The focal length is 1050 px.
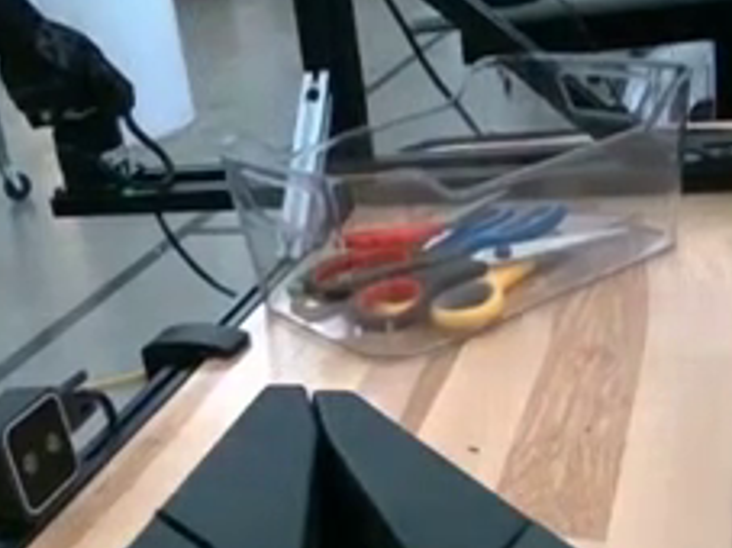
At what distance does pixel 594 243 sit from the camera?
2.125 feet

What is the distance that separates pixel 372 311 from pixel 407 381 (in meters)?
0.06

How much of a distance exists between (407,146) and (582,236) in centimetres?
18.9

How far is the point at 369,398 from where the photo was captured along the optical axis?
54.1cm

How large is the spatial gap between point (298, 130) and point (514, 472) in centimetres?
41.0

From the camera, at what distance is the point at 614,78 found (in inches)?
29.63

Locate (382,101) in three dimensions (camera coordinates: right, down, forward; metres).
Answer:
(0.010, -0.137, 0.841)

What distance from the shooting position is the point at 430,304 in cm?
60.1

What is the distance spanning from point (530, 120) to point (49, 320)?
2081mm

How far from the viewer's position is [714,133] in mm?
810

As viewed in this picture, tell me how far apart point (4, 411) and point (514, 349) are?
268 mm

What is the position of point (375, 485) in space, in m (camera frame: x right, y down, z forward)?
(0.000, 0.016, 0.082)

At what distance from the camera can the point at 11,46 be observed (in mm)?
812

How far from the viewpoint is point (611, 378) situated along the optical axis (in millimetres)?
531

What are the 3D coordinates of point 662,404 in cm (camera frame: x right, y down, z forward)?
(13.2, 5.9, 50.2)

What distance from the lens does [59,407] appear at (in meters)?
0.48

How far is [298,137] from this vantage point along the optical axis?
80.4cm
